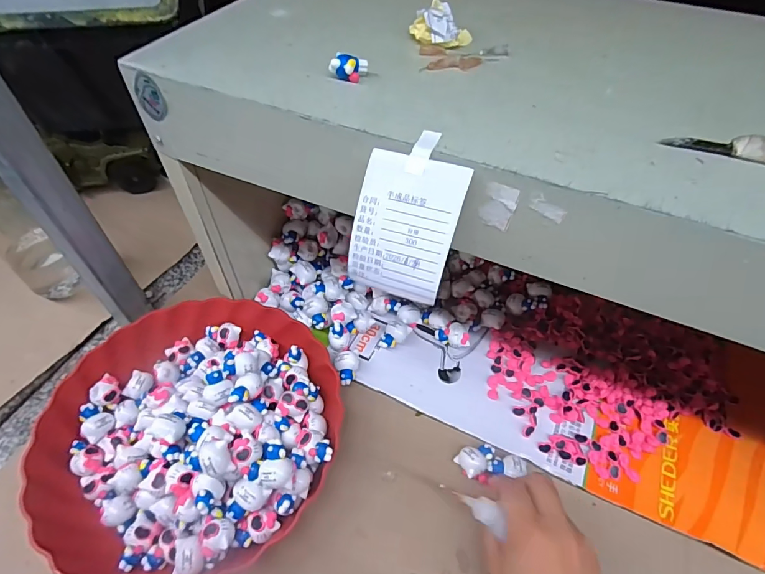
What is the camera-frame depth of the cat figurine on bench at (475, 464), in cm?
37.3
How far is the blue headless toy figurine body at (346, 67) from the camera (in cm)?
24.6
